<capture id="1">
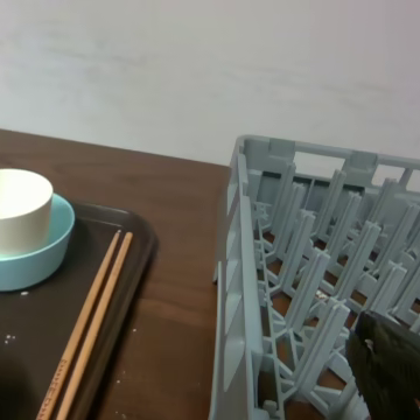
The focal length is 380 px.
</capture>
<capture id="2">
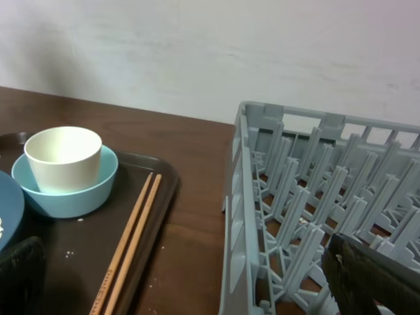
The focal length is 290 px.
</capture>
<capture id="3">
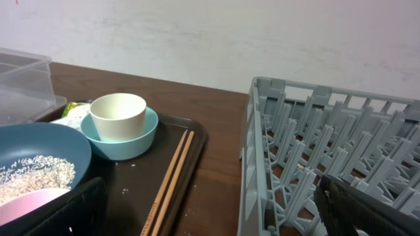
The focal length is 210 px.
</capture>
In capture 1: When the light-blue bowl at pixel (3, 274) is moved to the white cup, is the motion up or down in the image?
Up
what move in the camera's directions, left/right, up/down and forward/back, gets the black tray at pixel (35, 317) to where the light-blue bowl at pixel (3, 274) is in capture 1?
Left by 2.7 centimetres, then up by 3.3 centimetres, then forward by 0.4 centimetres
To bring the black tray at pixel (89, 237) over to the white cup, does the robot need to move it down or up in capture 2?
Up
